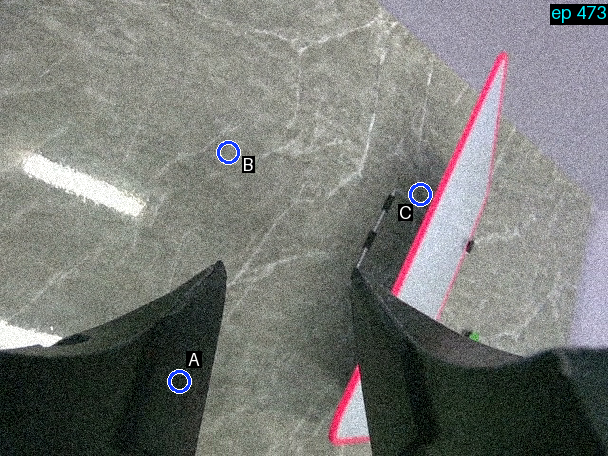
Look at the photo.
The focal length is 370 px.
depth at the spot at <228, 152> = 44.6 cm
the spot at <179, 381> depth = 9.6 cm
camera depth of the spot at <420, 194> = 59.4 cm
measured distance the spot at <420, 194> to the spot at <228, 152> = 31.7 cm
